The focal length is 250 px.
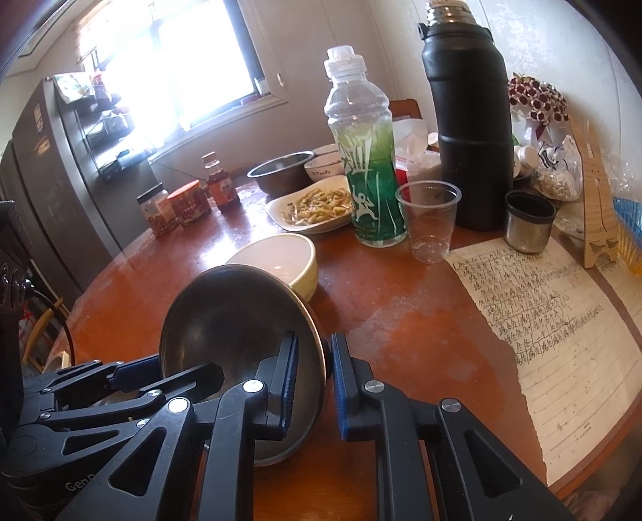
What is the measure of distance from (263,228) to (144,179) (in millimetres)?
1244

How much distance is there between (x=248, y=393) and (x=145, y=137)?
64.45 inches

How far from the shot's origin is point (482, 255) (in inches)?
9.07

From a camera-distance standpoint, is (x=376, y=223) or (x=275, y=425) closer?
(x=275, y=425)

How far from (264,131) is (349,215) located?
1194mm

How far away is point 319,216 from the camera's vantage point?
37.0 cm

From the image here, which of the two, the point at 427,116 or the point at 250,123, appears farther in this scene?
the point at 250,123

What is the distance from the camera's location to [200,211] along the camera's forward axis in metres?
0.587

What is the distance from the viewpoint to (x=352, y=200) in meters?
0.272

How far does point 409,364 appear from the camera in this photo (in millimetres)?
171

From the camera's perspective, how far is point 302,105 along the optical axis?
3.710 ft

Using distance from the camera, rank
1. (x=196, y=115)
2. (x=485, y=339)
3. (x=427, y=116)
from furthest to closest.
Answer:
(x=196, y=115), (x=427, y=116), (x=485, y=339)

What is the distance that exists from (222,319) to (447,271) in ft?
0.709

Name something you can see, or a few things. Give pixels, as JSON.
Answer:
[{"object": "written sheet", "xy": [554, 321]}]

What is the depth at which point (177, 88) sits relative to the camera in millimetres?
1017

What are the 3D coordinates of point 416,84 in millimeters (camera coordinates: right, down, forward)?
(469, -894, 842)

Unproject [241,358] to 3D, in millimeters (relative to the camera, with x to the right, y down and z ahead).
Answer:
(-50, 56, 152)

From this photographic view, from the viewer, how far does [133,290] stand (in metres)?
0.404
